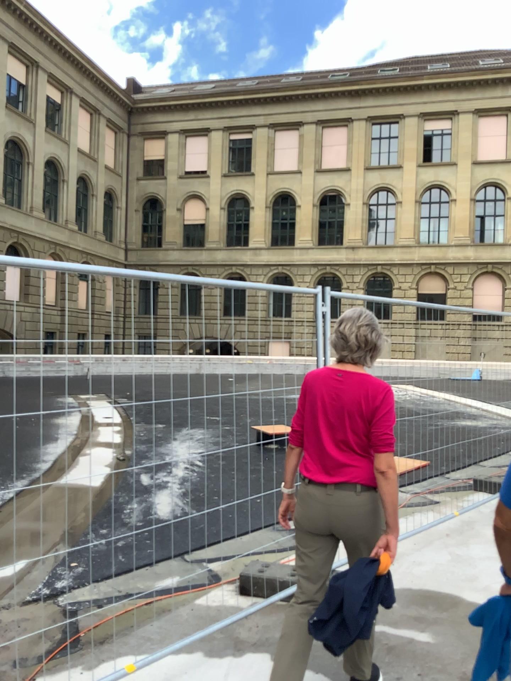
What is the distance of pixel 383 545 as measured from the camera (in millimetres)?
2256

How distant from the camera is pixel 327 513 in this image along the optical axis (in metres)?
2.33

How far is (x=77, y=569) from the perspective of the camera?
3818 mm

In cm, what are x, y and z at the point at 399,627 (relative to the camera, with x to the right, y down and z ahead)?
(82, 167, 324)

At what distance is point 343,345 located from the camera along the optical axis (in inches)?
93.7

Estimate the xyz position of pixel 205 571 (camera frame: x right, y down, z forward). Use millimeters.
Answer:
(-361, 1634, 3936)

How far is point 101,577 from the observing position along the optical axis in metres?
3.86

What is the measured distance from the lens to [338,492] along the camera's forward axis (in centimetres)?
232

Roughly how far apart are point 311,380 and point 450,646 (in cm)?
175

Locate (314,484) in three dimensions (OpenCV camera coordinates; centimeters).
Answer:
(24, 62, 238)

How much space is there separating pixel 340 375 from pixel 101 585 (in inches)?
96.0

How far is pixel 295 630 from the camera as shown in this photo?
230 cm

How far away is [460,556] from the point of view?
165 inches

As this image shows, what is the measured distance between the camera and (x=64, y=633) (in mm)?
3104
